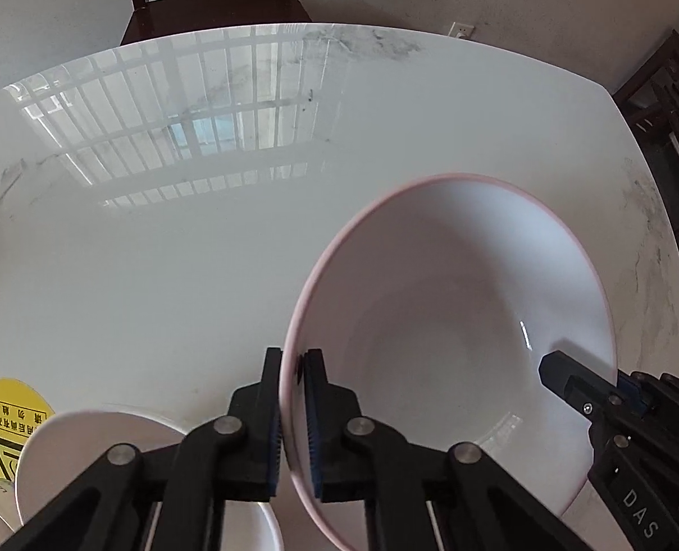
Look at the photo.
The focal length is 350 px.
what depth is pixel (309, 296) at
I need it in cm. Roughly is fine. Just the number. 10
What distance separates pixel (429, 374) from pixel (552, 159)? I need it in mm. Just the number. 236
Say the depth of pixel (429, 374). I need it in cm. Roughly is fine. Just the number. 17
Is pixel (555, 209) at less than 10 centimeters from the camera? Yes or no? No.
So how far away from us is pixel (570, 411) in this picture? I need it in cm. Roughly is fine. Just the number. 14
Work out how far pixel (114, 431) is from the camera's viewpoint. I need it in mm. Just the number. 105
